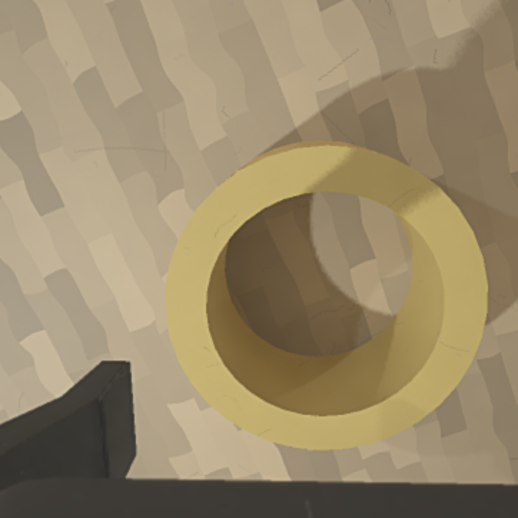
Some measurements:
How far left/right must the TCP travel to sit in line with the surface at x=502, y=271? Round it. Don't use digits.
right: eight centimetres

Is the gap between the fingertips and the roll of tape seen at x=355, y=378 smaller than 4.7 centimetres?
nope

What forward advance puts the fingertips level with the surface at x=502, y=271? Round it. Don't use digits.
ten centimetres

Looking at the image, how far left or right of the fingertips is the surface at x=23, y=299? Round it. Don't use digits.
left: twelve centimetres

